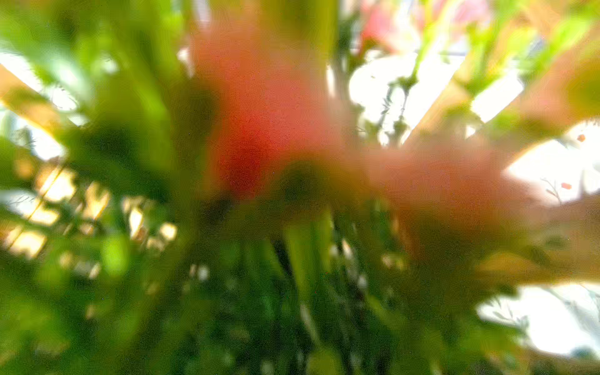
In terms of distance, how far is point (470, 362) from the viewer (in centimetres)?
6.5

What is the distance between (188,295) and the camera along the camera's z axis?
100 mm

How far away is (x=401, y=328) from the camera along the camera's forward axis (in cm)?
9.4

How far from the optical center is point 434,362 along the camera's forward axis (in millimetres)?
78

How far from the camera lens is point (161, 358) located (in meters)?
0.072

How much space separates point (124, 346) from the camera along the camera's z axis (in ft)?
0.225

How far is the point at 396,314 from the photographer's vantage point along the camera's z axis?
0.097 m

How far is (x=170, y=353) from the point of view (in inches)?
3.10

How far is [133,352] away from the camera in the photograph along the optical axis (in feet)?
0.202
